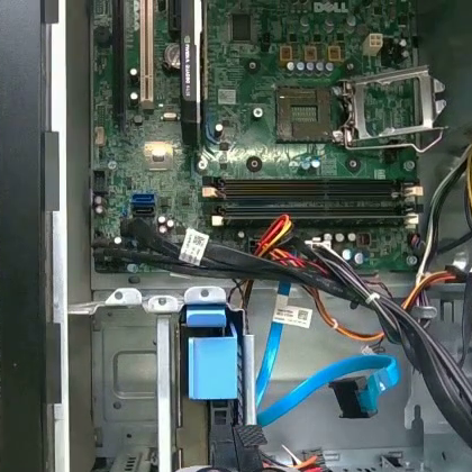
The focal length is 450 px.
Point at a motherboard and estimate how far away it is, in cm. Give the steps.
Location: (244, 112)
Edge pixels: (93, 136), (411, 136)
Size in the image = 411 - 93 = 318 px
Actual size ~ 23.2 cm
Distance from the camera = focal length * actual size / size in the image = 450 * 23.2 / 318 = 32.8 cm
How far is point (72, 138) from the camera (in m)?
0.277
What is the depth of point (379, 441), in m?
0.347
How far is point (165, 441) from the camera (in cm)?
18.9
